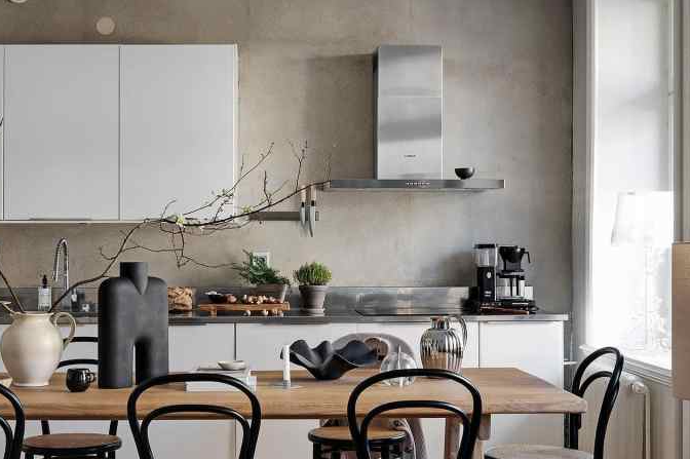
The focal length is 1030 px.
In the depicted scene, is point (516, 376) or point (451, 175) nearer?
point (516, 376)

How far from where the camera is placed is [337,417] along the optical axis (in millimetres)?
3105

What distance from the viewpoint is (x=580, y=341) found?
575cm

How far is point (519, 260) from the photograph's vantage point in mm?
5714

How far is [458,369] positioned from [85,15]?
3301 millimetres

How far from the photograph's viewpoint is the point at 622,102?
554cm

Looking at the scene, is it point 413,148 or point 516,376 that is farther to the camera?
point 413,148

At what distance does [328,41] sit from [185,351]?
6.39ft

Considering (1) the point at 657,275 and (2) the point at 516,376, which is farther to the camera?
(1) the point at 657,275

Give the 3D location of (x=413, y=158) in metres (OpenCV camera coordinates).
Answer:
(0.37, -0.39, 5.69)

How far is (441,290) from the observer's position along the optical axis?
19.3ft

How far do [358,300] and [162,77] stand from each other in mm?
1647

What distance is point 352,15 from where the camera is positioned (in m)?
5.89

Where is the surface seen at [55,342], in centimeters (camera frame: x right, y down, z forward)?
(-99, 39, 349)

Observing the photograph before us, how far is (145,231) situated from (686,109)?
298cm

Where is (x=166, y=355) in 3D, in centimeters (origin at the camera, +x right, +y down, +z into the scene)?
(-62, 44, 358)

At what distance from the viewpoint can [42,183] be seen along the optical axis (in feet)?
17.9

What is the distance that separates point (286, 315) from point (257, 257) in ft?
1.96

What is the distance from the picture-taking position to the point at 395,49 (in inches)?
223

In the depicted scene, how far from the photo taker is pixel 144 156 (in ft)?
18.0

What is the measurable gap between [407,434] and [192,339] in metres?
1.40
